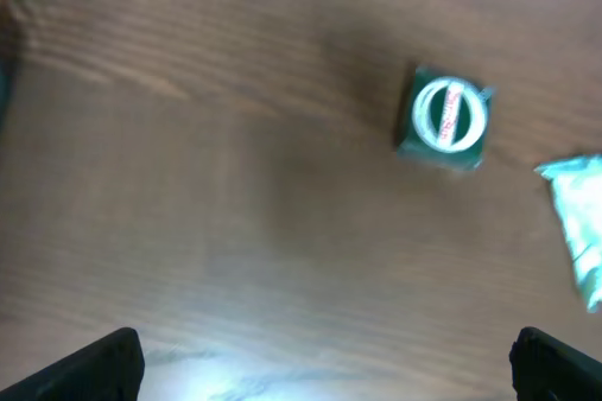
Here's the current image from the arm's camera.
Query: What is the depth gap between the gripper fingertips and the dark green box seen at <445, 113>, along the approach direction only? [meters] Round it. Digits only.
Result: 0.22
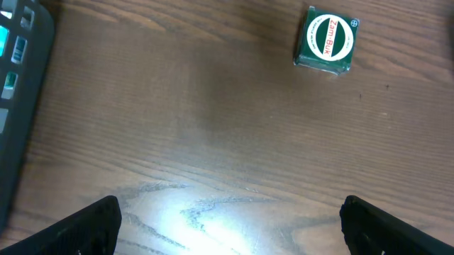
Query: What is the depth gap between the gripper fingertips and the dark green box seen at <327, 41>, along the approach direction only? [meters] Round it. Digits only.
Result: 0.21
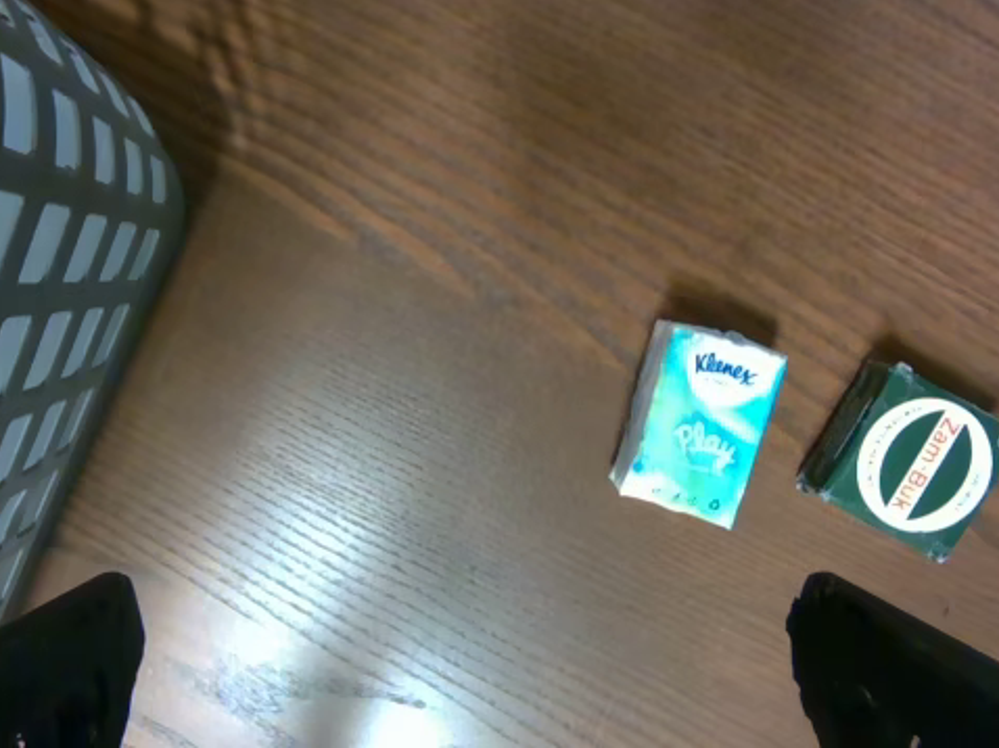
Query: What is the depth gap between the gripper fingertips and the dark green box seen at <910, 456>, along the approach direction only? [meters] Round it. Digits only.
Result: 0.16
